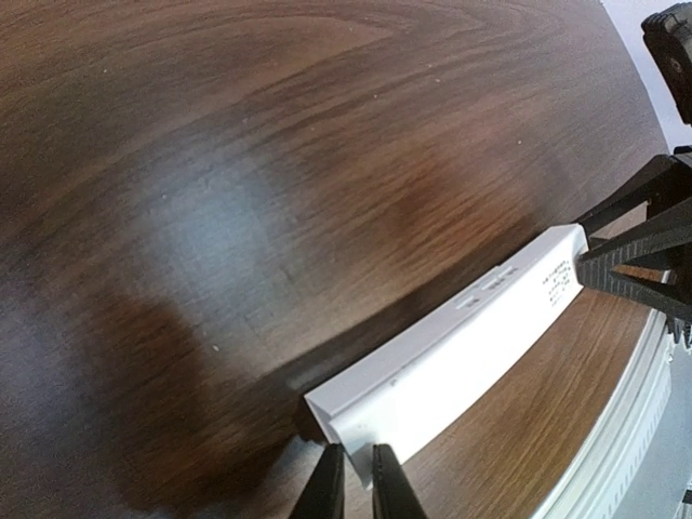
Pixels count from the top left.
camera-to-spot at (279,350) distance: 0.11 m
distance camera to the spot at (461,165): 0.15 m
the spot at (121,468) camera distance: 0.08 m
depth to the spot at (478,215): 0.16 m
depth reading for the spot at (422,116): 0.15 m
